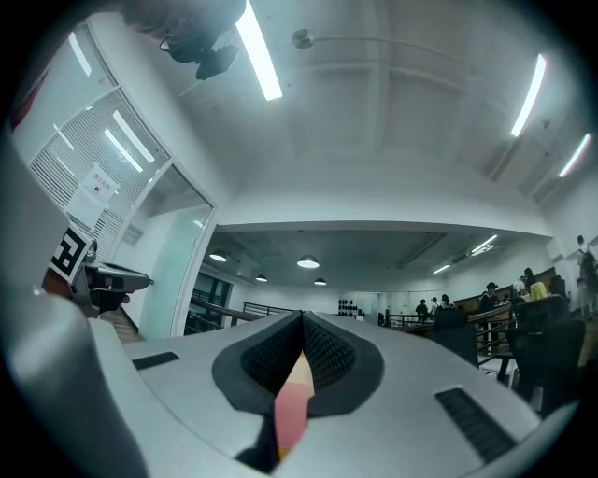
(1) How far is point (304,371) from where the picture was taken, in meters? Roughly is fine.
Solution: 0.66 m.
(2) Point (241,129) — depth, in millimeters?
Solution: 2119 mm.
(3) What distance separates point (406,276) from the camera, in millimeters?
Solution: 5902 mm.
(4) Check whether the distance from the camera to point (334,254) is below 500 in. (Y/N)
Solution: Y.
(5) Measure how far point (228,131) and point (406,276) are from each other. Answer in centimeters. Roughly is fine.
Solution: 849 cm.
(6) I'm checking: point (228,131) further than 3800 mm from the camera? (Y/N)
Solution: N.
